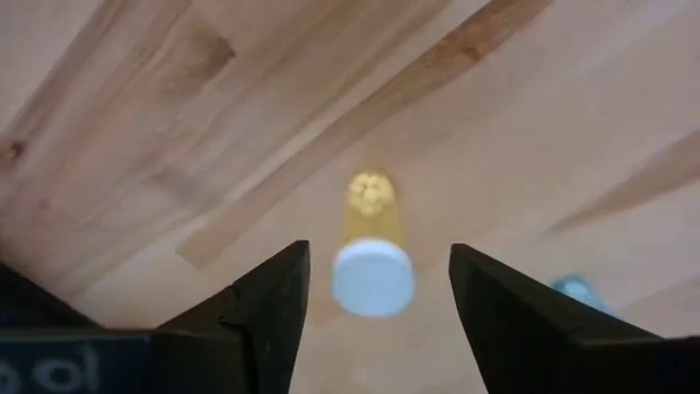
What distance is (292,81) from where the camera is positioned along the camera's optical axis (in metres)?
0.144

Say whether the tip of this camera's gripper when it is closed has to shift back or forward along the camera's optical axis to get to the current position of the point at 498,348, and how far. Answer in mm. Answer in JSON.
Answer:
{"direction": "back", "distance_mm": 31}

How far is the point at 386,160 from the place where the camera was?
0.158m

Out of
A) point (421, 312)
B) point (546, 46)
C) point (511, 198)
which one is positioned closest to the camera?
point (546, 46)

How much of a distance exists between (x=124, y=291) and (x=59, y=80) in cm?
12.3

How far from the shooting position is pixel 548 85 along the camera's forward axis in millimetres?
139

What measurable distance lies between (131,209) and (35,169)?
0.151 feet

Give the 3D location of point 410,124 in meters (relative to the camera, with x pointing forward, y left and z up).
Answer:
(0.149, -0.024, 0.032)

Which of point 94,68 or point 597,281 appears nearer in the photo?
point 94,68

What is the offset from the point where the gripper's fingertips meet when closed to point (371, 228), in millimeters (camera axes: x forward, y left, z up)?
(6, 4, 10)

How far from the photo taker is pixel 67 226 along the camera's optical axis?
18.8 cm

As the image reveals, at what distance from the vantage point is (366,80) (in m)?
0.142

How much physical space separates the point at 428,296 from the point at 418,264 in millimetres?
24

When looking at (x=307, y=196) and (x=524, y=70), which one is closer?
(x=524, y=70)

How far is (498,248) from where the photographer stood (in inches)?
7.00

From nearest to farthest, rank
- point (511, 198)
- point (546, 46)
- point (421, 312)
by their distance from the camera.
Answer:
point (546, 46)
point (511, 198)
point (421, 312)

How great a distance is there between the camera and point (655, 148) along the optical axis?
5.85 inches

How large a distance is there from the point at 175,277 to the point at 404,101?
15.8 cm

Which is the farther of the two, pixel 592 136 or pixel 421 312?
pixel 421 312

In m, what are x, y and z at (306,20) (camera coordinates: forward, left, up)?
(0.132, 0.017, 0.068)

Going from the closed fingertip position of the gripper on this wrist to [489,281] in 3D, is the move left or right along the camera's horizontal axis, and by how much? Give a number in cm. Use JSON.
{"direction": "right", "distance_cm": 2.2}

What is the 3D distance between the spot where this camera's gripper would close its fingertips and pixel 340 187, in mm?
63

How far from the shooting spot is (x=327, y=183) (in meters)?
0.165

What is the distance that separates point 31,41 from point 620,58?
228 mm

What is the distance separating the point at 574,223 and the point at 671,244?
0.166ft

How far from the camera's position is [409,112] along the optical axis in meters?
0.147

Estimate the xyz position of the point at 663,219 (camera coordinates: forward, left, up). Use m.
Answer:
(0.165, -0.146, -0.009)
